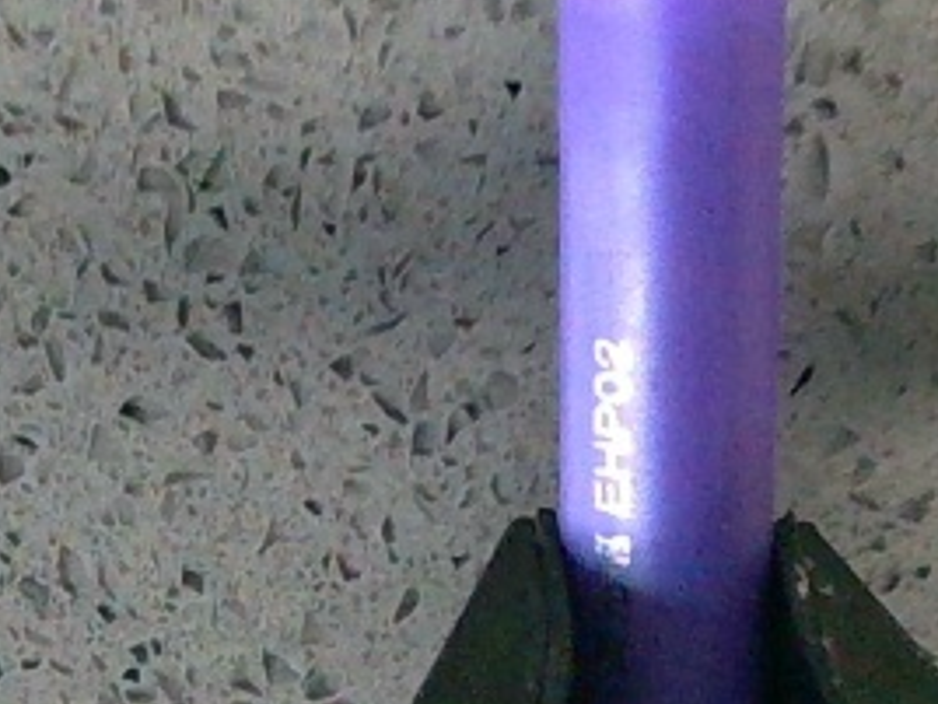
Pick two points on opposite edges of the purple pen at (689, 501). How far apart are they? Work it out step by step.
Real size ≈ 1.4 cm
Endpoints: (562, 499), (776, 504)
Size in the image = √((776 - 562)² + (504 - 499)²) = 214 px
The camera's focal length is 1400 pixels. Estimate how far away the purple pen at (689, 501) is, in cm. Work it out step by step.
Distance = focal length × real size / size in the image = 1400 × 1.4 / 214 = 9.2 cm
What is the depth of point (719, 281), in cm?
8.7
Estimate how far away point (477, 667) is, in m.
0.081
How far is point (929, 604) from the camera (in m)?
0.111
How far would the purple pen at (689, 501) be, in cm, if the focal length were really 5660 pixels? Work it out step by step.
Distance = focal length × real size / size in the image = 5660 × 1.4 / 214 = 37.0 cm
